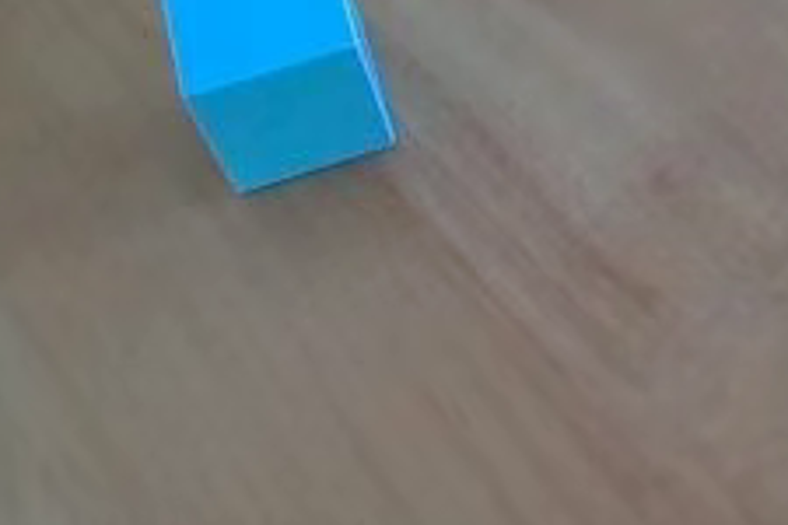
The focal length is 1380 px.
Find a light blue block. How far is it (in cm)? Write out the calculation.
Location: (281, 89)
Opposite edges: (181, 84), (358, 28)
Span in pixels = sqrt((358 - 181)**2 + (84 - 28)**2) = 186 px
Real span ~ 3.0 cm
Depth = focal length * real span / span in pixels = 1380 * 3.0 / 186 = 22.3 cm
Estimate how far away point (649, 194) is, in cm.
23.9
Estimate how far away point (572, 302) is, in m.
0.230
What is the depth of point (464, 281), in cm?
23.5
